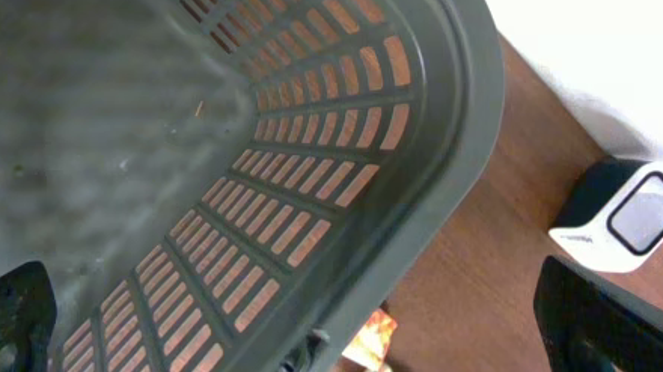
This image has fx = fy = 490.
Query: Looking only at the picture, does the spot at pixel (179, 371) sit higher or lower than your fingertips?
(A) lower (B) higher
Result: (A) lower
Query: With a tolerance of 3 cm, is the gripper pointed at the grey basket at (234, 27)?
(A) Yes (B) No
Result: (B) No
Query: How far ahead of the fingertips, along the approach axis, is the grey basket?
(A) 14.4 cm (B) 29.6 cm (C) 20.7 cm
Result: (B) 29.6 cm
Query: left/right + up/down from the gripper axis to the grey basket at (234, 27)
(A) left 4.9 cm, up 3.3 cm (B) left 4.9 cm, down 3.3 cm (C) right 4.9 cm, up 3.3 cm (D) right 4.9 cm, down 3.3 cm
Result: (B) left 4.9 cm, down 3.3 cm
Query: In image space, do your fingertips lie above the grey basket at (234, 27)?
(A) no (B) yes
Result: (A) no
